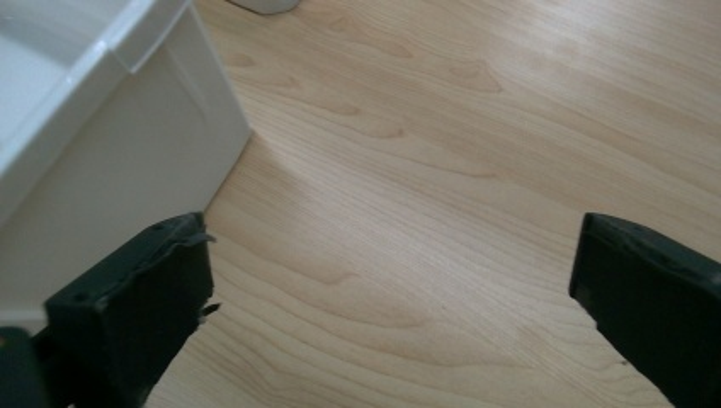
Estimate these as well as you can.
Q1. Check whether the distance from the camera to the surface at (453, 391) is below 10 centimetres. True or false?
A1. False

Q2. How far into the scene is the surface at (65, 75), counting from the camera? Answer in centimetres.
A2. 10.6

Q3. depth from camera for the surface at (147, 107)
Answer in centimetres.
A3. 13.9

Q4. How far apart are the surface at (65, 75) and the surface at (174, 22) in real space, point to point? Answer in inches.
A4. 1.5

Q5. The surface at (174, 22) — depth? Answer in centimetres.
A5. 12.5

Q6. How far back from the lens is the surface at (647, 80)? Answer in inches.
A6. 10.0

